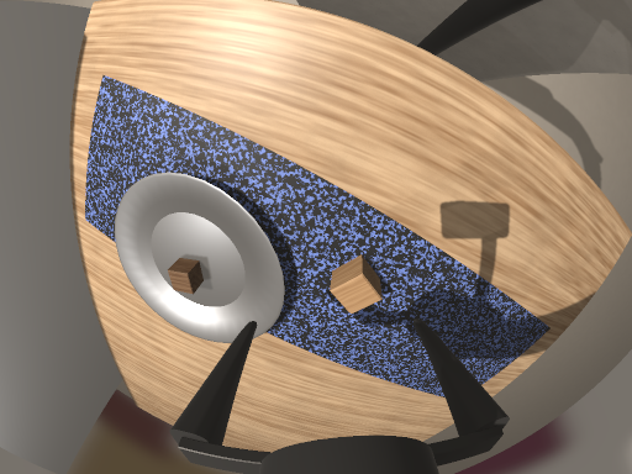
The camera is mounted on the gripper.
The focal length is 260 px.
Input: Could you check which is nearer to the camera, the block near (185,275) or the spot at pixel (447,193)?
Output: spot at pixel (447,193)
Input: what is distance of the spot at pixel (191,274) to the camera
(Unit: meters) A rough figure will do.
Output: 0.26
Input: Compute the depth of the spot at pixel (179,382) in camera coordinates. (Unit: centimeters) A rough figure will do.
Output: 44
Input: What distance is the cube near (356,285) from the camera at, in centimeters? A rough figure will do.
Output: 22
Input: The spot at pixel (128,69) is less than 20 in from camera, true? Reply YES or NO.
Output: YES
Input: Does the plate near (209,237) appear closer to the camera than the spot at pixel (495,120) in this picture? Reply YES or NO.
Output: NO
